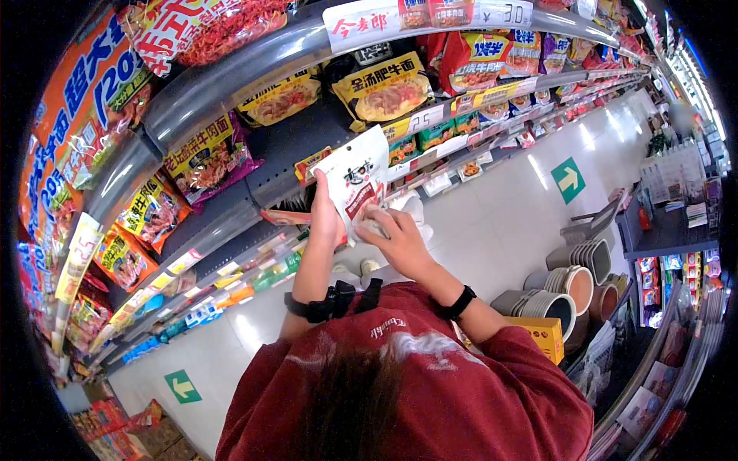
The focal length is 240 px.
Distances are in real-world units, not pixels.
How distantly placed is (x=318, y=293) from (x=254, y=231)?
1.263 feet

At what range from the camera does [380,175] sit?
1.272 feet

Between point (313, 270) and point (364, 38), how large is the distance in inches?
11.16

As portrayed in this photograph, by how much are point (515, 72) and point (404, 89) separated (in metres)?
0.325

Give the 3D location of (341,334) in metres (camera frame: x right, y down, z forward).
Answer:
(-0.048, 0.144, 0.297)

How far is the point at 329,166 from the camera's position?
312mm

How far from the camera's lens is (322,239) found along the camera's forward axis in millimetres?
307

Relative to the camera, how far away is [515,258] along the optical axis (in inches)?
53.95

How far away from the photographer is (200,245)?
0.350 meters

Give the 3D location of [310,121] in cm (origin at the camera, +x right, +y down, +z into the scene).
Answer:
(-11.7, -19.0, 37.7)

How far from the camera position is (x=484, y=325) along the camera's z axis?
13.00 inches

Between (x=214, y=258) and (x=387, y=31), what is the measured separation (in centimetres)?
69.0

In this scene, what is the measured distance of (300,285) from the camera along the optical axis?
0.313 metres

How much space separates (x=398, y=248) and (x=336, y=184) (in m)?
0.137

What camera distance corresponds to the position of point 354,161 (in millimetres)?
330

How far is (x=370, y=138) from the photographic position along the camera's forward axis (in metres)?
0.336

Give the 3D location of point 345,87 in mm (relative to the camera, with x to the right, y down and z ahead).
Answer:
(-48, -218, 317)
